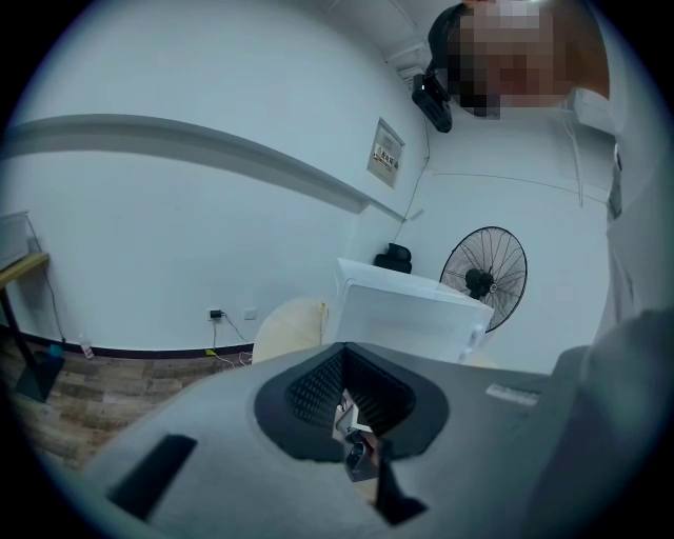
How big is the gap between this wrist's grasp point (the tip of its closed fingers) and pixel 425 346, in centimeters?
33.4

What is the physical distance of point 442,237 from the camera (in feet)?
5.034

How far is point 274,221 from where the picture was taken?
1023mm

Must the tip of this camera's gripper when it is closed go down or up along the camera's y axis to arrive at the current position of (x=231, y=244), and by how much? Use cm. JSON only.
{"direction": "up", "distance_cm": 19.2}

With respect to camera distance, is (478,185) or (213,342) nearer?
(213,342)

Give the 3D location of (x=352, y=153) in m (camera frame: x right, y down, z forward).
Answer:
(0.078, -0.856, 1.050)

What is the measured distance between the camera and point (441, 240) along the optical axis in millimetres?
1540

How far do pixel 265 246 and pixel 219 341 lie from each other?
2.714 feet

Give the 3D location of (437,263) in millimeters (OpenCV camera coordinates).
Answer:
(1035, -29, 1570)

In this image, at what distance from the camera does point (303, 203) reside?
1110mm

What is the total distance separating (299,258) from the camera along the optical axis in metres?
1.228

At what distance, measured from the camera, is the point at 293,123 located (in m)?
0.737

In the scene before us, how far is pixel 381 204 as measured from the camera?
56.49 inches

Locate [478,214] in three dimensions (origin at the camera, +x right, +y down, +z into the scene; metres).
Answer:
(1.367, -0.523, 1.258)

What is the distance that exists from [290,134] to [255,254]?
31.32 inches

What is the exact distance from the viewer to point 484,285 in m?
0.861

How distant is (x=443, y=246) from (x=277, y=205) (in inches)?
64.15

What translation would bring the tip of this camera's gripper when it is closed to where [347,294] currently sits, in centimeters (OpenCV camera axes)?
(0.1, -0.3, 17.6)

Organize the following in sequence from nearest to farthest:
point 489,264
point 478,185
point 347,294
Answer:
point 347,294
point 489,264
point 478,185

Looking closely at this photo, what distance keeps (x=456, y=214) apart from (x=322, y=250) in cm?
143.8

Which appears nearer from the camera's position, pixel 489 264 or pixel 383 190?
pixel 489 264

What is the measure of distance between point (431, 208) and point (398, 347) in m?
1.797

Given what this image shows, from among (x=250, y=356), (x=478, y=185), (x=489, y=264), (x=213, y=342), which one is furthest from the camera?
(x=478, y=185)

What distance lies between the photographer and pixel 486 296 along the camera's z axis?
0.873 metres

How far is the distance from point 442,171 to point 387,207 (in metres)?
0.903

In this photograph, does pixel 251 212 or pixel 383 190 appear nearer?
pixel 251 212

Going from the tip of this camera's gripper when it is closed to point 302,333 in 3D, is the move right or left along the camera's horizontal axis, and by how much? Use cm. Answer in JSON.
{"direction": "left", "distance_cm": 13.8}
